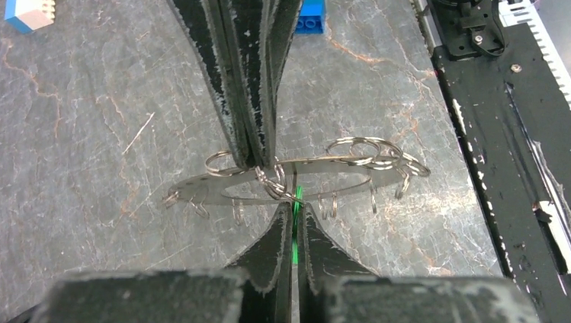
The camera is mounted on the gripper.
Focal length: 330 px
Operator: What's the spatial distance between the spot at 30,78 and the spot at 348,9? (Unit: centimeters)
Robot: 49.9 centimetres or so.
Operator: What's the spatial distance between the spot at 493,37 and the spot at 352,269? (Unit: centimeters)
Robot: 42.1 centimetres or so.
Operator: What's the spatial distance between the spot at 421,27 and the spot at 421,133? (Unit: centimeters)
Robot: 15.6 centimetres or so.
